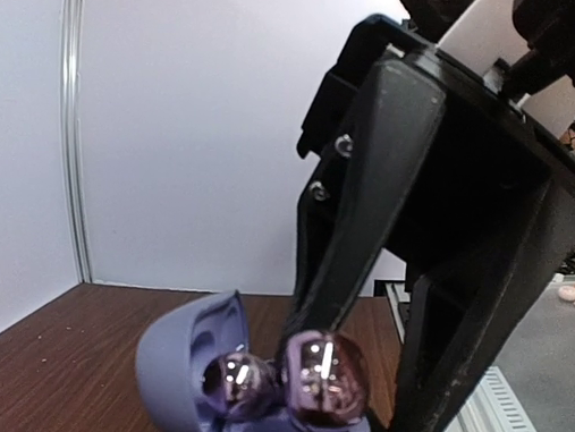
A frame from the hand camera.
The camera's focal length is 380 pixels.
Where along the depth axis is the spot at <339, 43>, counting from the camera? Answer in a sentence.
Measured from the camera, the spot at <339, 43> is 720 mm away.

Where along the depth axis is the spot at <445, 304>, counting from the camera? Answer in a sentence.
Measured from the camera, the spot at <445, 304> is 114 mm away.

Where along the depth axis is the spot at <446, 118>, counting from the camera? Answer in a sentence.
Measured from the camera, the spot at <446, 118> is 98 mm away.

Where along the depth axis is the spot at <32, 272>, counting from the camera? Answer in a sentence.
Measured from the camera, the spot at <32, 272> is 695 mm away.

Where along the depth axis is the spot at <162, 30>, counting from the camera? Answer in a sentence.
Measured from the camera, the spot at <162, 30> is 762 mm away.

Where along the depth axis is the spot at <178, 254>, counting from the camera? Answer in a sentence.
Measured from the camera, the spot at <178, 254> is 845 mm away.

